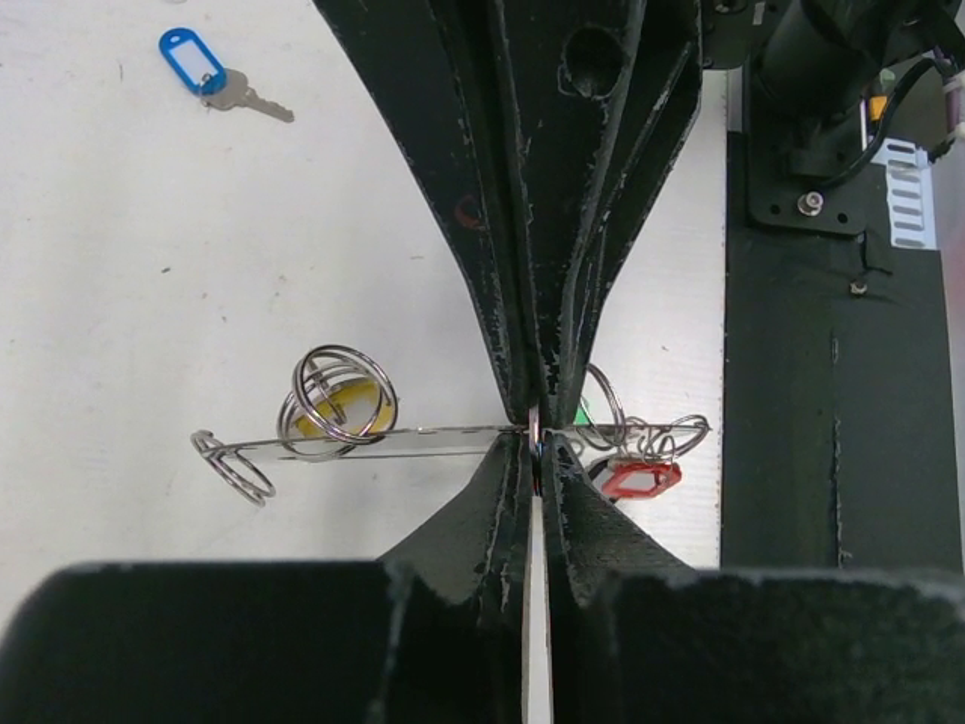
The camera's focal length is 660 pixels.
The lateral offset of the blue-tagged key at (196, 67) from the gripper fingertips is 19.7 cm left.
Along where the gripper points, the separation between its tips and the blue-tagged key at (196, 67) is 28.1 cm.
